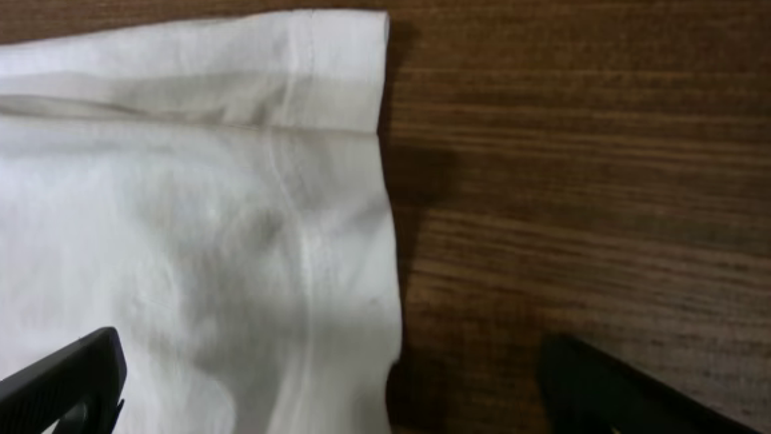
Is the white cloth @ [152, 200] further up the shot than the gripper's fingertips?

Yes.

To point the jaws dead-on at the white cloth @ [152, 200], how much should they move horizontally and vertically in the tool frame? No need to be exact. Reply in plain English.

Aiming the tool tip at the white cloth without moving forward requires 54 mm to the left and 17 mm up.

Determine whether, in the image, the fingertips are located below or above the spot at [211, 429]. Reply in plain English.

In the image, the fingertips are above the spot at [211, 429].

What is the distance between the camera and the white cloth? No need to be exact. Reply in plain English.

From the viewpoint of this photo, the white cloth is 125 mm away.

